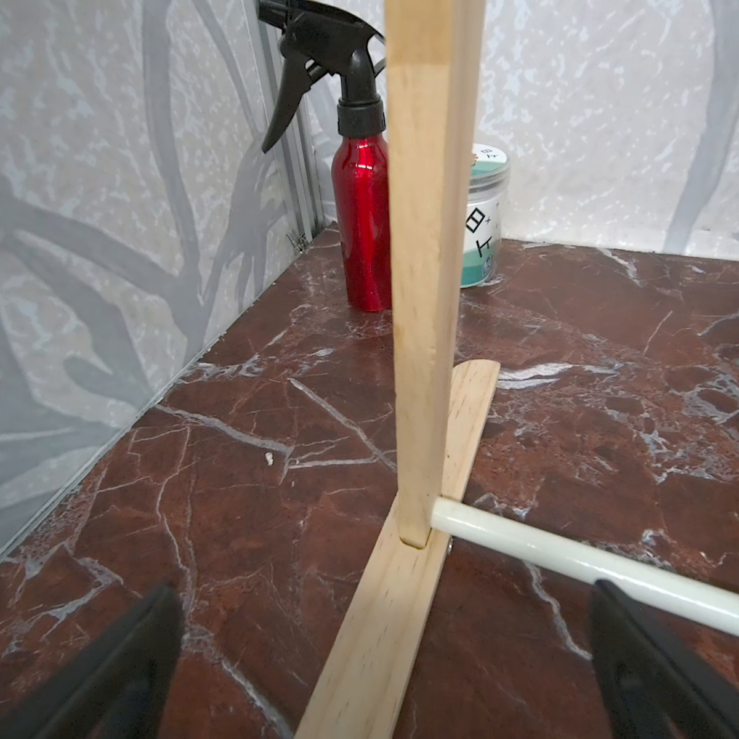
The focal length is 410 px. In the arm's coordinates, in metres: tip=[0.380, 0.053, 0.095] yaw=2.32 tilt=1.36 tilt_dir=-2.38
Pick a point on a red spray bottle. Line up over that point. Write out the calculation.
Red spray bottle: at (362, 211)
Spot straight below the gripper: (398, 704)
Offset right in the image ≈ -0.015 m
Offset up in the image ≈ 0.246 m
Image right, in the arm's axes = (cos(yaw), sin(yaw)) = (cos(2.32), sin(2.32)) = (-0.681, 0.732)
Image up, in the arm's axes = (-sin(yaw), cos(yaw)) = (-0.732, -0.681)
Move = offset right * image right + offset up * image up = -0.015 * (-0.681, 0.732) + 0.246 * (-0.732, -0.681) = (-0.170, -0.179) m
Target = tip + move = (0.380, 0.053) + (-0.170, -0.179) = (0.210, -0.126) m
Length of the move = sqrt((-0.170)^2 + (-0.179)^2) = 0.247 m
Lined up to begin with (within 0.02 m)? 0.247 >= 0.02, so no
